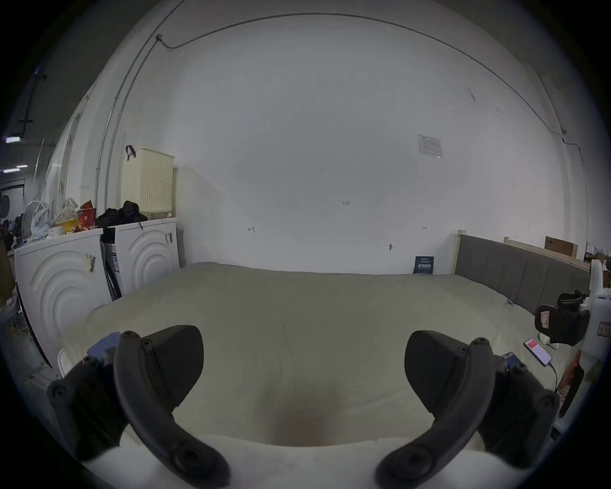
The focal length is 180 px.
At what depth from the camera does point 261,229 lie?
123.2 cm

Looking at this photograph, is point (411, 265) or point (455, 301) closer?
point (455, 301)

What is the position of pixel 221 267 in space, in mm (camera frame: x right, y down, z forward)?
(-598, 159, 1182)

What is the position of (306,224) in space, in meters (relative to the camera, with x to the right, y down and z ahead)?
(0.004, -0.141, 1.206)

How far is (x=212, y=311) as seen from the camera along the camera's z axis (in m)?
0.619

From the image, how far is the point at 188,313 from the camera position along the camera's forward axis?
0.576m

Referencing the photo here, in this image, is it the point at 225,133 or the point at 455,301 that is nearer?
the point at 455,301

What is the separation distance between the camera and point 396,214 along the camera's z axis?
1.157 metres

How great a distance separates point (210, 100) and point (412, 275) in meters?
2.113

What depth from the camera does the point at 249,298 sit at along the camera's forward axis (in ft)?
2.509

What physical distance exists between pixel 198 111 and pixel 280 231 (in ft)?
4.239

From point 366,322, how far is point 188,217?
143.3 centimetres

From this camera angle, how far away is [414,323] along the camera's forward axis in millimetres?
563

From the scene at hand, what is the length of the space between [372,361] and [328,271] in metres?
0.851

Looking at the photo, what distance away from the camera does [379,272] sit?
1.231 meters

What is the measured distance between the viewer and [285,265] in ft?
4.141

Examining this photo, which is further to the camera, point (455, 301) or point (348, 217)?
point (348, 217)

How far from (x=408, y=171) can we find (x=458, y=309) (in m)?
0.961

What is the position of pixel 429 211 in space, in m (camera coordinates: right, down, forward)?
(0.919, -0.254, 1.133)

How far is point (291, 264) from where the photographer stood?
125.8 cm

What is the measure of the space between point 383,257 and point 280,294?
78.6 centimetres
